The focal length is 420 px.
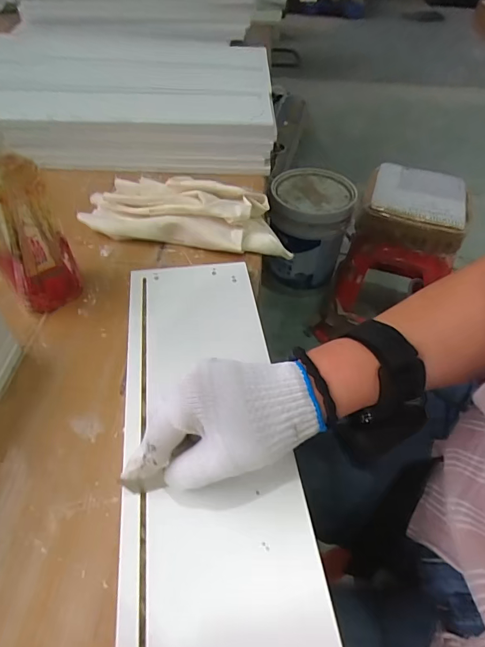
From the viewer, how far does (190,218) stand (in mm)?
519

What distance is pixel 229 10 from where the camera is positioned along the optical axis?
1.056m

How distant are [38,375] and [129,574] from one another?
0.640 feet

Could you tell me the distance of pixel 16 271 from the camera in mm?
394

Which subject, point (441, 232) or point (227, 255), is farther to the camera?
point (441, 232)

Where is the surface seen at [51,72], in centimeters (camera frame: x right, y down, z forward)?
(-38.0, -50.0, 82.9)

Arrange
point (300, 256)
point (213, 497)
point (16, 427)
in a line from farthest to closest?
point (300, 256) → point (16, 427) → point (213, 497)

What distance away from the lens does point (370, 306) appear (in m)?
1.690

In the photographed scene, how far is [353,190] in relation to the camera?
1.581 m

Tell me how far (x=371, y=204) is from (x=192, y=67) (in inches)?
25.01

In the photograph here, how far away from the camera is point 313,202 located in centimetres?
153.1

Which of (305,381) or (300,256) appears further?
(300,256)

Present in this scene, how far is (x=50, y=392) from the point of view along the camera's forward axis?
1.200 ft

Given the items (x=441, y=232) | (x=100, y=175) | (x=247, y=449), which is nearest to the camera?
(x=247, y=449)

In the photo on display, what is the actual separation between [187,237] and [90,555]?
0.350 m

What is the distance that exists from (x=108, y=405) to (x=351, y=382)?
21.2 centimetres

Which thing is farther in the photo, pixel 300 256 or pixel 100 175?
pixel 300 256

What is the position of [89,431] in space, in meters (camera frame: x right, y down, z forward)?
(-0.126, 0.089, 0.343)

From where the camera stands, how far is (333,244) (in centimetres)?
158.0

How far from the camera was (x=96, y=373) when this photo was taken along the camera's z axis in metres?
0.386

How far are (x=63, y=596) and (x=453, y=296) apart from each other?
1.086 ft

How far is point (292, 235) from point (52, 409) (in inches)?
49.96

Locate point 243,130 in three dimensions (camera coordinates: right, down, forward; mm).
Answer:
(2, -281, 608)
